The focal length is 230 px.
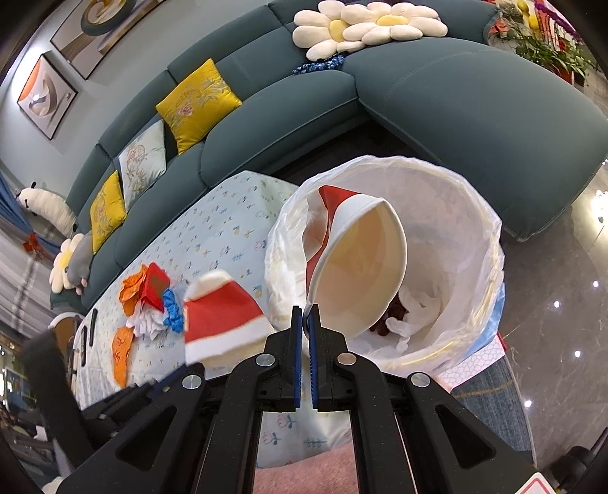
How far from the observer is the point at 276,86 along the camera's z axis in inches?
34.48

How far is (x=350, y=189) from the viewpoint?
0.307 metres

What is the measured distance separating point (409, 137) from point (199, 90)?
3.406ft

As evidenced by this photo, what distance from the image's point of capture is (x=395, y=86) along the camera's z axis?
506 mm

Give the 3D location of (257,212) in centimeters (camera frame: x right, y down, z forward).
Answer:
(-7.9, -7.1, 38.2)

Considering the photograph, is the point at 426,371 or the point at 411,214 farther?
the point at 411,214

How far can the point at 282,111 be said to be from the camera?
746 millimetres

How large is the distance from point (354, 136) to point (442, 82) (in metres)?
0.704

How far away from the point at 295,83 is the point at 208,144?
457 millimetres

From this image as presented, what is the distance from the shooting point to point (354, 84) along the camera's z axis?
68.8 cm

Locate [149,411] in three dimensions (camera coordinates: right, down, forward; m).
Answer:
(-0.048, 0.049, 0.049)

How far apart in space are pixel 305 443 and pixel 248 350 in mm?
114

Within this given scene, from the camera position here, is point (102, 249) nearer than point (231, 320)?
No

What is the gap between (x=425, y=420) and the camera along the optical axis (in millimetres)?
48

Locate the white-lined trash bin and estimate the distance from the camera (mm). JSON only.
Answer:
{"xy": [483, 243], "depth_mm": 183}

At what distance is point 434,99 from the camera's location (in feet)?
1.304

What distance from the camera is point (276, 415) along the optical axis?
0.675 feet

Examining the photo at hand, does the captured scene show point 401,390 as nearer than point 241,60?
Yes
